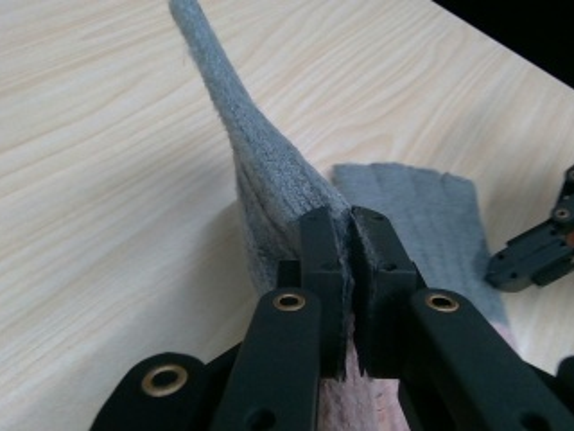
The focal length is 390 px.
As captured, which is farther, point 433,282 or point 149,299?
point 433,282

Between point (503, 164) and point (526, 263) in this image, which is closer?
point (526, 263)

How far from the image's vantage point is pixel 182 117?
0.233 metres

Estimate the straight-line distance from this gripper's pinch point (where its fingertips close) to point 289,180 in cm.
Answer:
2.4

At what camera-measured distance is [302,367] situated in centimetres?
5.6

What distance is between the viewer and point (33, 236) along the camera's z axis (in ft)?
0.579

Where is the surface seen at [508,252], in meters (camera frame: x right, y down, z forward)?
(0.118, 0.020, 0.201)

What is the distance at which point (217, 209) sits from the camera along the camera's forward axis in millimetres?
204

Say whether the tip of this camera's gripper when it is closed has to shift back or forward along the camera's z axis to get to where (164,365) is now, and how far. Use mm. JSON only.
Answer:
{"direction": "back", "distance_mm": 53}

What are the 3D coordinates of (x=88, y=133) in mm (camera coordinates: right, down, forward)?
(-106, -44, 213)

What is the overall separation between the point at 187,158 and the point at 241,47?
0.368 feet

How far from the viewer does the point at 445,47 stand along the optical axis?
1.136 ft

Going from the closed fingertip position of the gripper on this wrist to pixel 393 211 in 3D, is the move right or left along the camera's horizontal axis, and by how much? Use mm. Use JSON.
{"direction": "right", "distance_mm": 47}

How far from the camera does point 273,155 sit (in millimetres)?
124

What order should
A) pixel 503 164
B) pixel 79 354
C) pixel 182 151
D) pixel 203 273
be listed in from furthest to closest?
pixel 503 164, pixel 182 151, pixel 203 273, pixel 79 354

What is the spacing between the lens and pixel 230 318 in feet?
0.571

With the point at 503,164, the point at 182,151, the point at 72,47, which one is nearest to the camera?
the point at 182,151

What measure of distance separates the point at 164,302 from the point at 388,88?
225mm

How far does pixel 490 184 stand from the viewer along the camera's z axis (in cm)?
26.1

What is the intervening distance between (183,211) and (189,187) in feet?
0.049

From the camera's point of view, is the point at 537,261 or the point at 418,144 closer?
the point at 537,261

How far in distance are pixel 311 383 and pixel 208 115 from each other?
0.687ft

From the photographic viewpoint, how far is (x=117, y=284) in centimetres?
17.2

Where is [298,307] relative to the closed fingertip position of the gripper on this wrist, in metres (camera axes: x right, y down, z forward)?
(-0.013, 0.009, -0.042)

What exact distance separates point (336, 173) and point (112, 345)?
0.147 m

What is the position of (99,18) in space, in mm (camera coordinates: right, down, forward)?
(-125, -131, 265)
